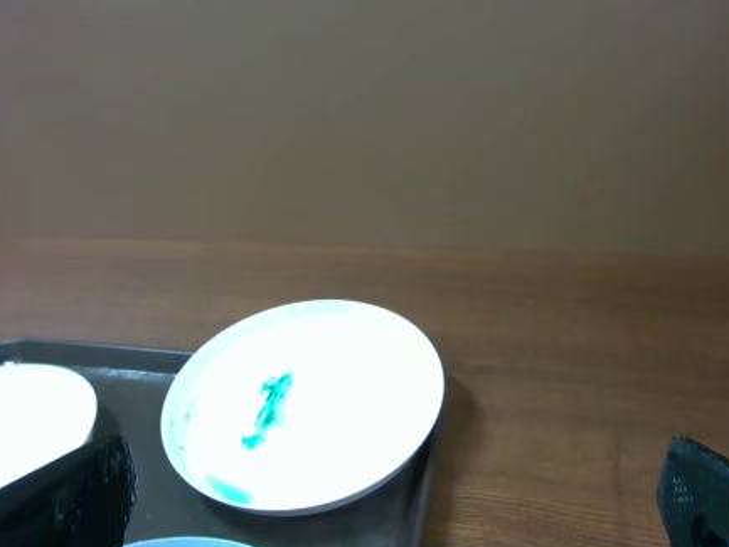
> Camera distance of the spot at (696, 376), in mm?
I'd estimate 389 mm.
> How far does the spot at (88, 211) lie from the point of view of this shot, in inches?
That's 28.2 in.
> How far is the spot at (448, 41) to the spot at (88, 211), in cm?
Around 49.8 cm, point to point.
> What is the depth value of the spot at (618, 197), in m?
0.549 m or so.
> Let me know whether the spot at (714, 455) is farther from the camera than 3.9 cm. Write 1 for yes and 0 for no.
1
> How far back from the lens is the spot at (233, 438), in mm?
356 mm or so.
